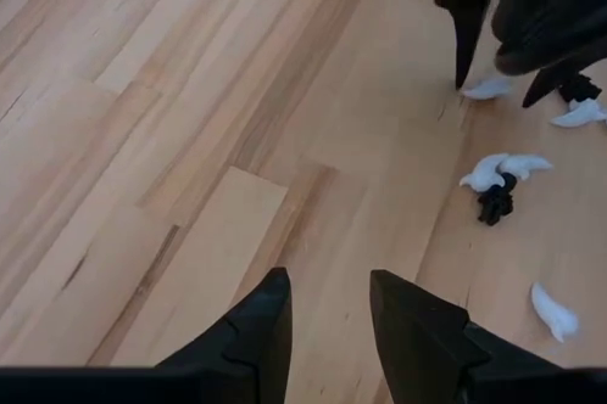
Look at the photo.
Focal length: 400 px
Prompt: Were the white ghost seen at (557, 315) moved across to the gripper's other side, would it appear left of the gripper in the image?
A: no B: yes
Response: B

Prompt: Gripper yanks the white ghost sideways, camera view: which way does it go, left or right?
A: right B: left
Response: B

